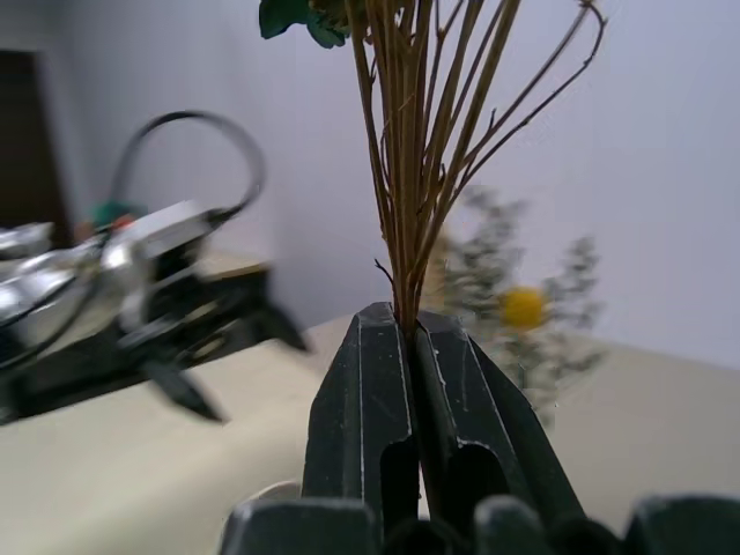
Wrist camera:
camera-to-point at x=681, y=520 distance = 0.044 m
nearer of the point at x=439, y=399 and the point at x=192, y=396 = the point at x=439, y=399
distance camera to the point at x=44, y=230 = 0.351 m
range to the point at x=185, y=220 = 0.306 m
